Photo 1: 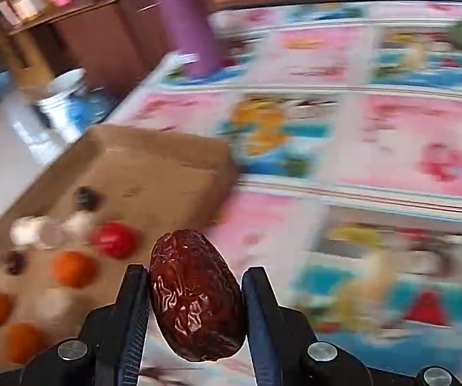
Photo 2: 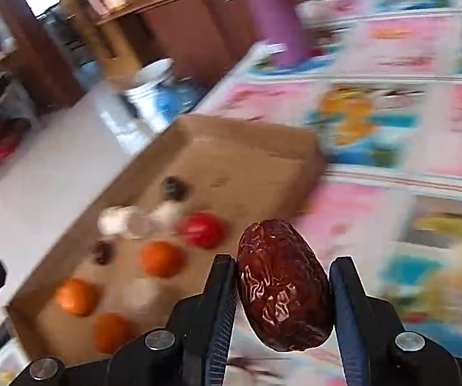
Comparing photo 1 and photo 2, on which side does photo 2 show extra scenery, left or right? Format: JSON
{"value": "left"}
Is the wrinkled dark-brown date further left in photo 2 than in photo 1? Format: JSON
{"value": "no"}
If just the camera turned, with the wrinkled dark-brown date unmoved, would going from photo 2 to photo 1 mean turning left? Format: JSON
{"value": "no"}
